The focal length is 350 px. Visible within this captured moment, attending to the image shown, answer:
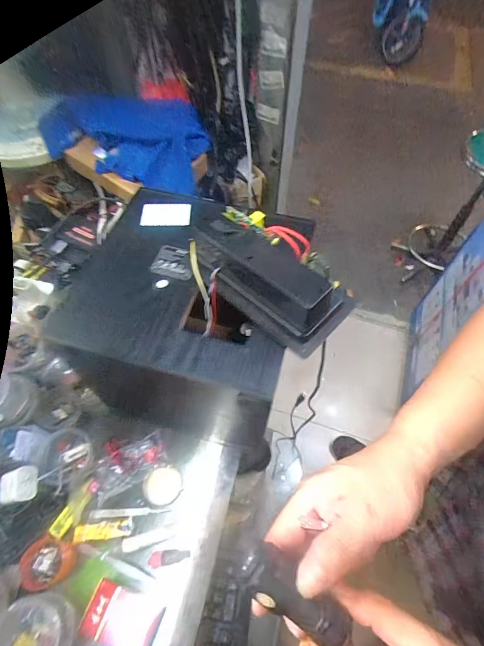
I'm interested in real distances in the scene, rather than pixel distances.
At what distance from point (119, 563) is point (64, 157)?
0.820m

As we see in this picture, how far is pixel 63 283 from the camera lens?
2.364 ft

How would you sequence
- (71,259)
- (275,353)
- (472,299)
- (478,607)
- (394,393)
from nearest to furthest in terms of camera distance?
1. (275,353)
2. (478,607)
3. (71,259)
4. (472,299)
5. (394,393)

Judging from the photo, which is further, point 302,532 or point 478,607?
point 478,607

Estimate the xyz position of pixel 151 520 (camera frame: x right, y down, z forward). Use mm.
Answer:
(-132, 287, 503)

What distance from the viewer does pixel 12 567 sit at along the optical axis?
18.41 inches

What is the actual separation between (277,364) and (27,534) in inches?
17.42

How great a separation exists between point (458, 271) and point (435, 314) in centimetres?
17.2

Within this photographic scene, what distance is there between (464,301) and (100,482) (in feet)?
3.700

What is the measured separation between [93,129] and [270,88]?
1.368 feet

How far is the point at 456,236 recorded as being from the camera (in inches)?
77.92

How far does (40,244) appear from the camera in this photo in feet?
2.661

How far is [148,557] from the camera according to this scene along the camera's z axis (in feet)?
1.574

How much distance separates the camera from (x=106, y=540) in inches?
19.21

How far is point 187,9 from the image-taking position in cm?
69.0

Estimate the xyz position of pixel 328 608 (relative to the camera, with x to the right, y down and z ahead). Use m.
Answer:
(0.059, 0.195, 0.237)

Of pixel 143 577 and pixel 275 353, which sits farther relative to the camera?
pixel 143 577

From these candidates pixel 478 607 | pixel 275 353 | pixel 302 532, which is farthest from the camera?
pixel 478 607

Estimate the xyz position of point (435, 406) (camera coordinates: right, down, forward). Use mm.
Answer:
(168, 72, 301)

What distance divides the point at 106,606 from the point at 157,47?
1.043 metres

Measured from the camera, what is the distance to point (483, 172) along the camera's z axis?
5.000 feet

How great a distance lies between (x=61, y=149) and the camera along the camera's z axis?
798 millimetres

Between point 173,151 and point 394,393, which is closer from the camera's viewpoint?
point 173,151
